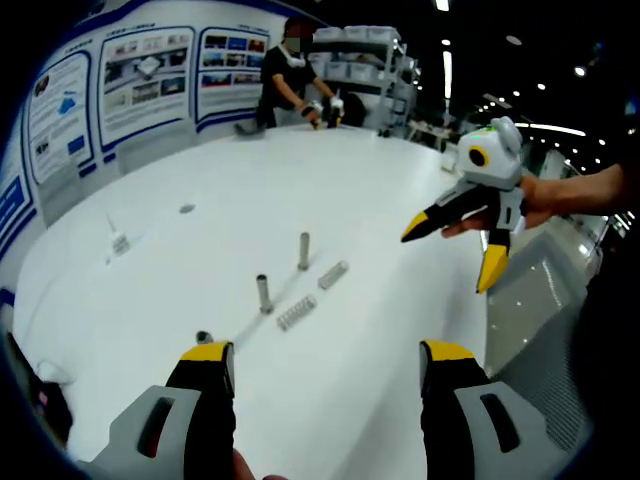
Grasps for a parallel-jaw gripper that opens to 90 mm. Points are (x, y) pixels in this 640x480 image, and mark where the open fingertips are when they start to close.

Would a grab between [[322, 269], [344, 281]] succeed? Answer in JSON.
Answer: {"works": true}

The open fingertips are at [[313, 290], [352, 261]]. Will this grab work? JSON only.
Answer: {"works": true}

